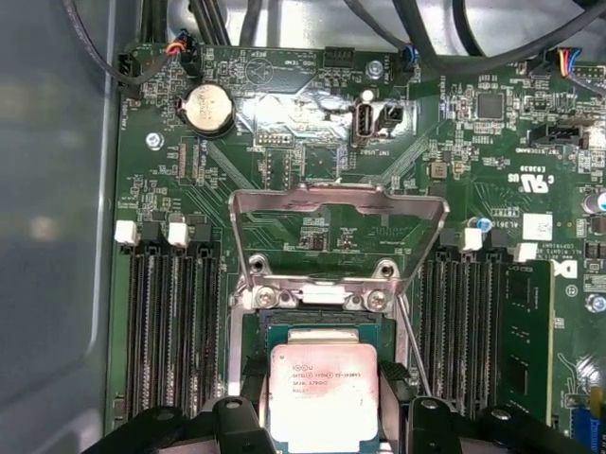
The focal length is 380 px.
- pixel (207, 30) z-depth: 0.17 meters.
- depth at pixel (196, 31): 0.18 meters.
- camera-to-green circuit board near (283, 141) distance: 0.16 meters.
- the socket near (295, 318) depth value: 0.16 meters.
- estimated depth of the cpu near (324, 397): 0.15 meters.
